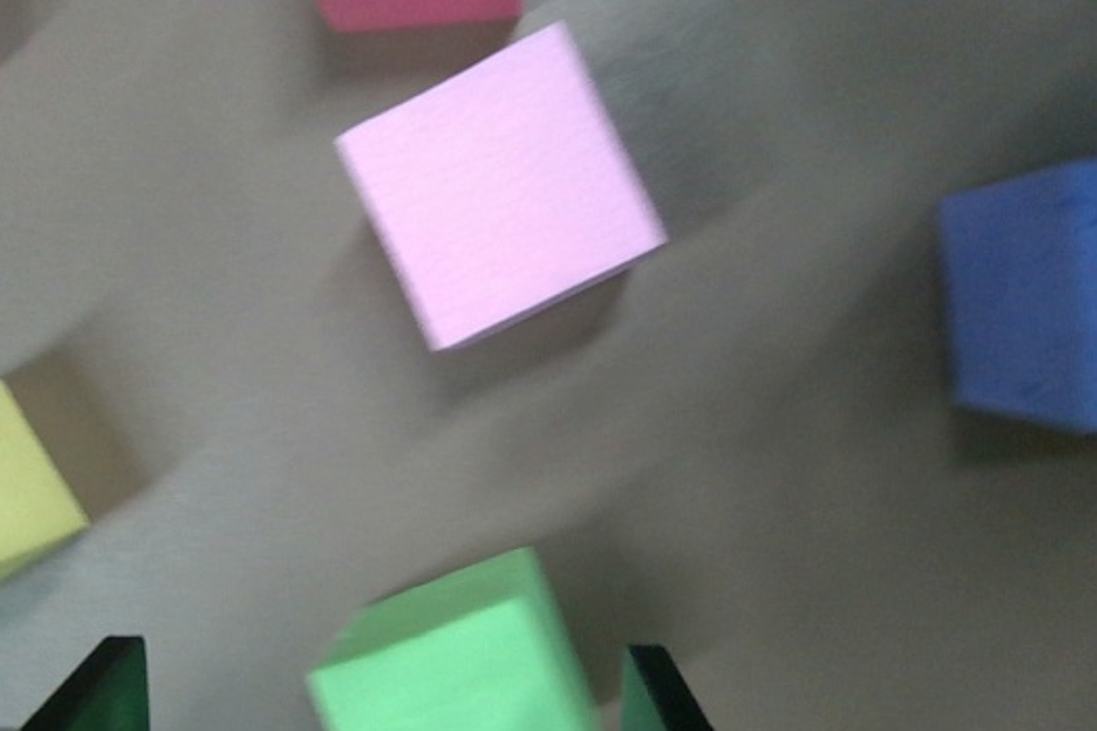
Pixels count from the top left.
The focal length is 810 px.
<question>open gripper how much for the pale pink block near x=506, y=201 (centimeters)?</question>
<answer>6.1 centimetres</answer>
